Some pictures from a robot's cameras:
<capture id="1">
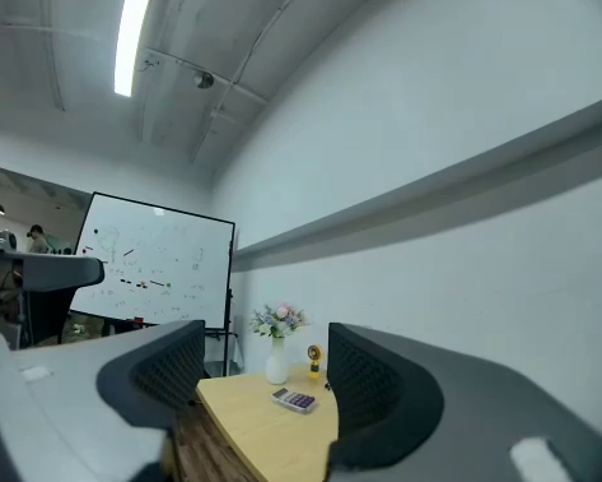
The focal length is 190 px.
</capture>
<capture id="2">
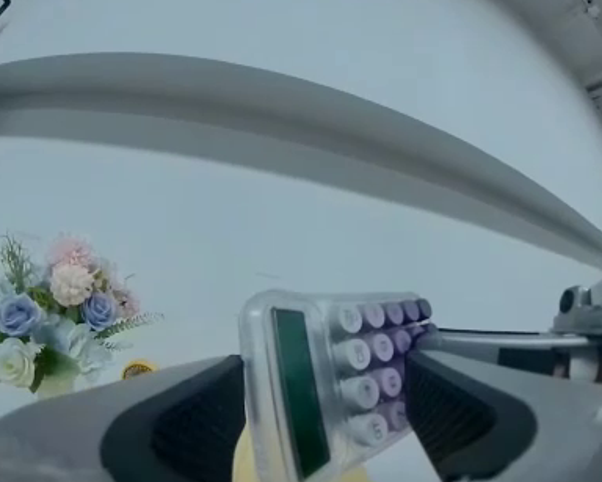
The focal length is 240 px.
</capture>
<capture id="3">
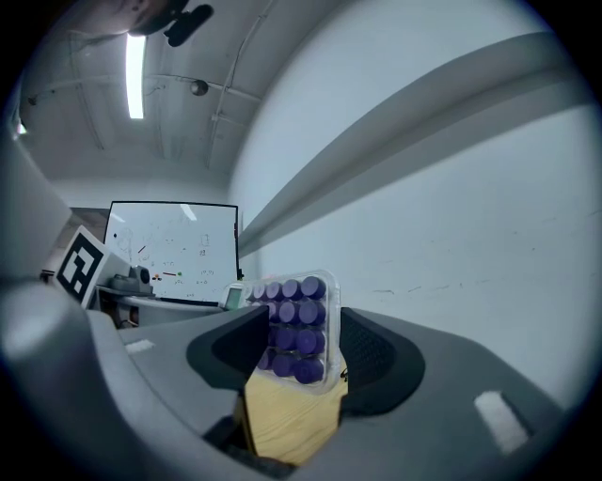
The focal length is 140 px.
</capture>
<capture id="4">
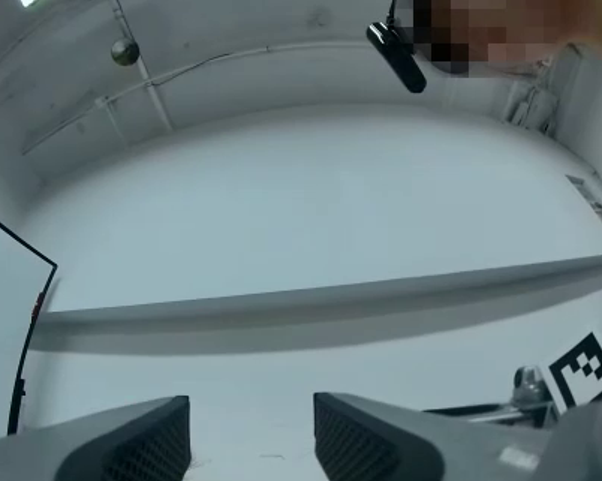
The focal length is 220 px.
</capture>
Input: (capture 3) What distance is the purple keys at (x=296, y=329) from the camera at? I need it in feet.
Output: 0.3 feet
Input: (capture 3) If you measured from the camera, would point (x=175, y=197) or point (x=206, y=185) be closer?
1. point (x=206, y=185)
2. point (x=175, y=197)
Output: 2.
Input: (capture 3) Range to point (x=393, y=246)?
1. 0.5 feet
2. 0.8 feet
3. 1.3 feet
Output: 3.
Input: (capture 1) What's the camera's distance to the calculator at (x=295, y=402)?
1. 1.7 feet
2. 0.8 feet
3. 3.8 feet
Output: 1.
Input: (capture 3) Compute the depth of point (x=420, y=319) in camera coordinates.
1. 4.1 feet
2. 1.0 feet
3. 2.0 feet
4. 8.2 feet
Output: 2.
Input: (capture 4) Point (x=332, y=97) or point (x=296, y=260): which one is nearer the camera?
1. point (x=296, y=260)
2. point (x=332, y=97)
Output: 1.
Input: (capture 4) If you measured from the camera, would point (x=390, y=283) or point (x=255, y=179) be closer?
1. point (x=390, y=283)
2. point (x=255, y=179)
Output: 1.
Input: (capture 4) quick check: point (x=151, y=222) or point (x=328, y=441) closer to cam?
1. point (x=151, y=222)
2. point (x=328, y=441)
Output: 2.
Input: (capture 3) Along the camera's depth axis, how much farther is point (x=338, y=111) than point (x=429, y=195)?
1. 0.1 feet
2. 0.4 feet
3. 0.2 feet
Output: 3.
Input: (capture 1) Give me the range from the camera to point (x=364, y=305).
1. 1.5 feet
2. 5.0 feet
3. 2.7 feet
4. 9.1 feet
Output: 3.
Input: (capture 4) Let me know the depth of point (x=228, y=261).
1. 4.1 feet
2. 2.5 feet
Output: 2.
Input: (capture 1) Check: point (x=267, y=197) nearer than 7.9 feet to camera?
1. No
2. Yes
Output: 2.
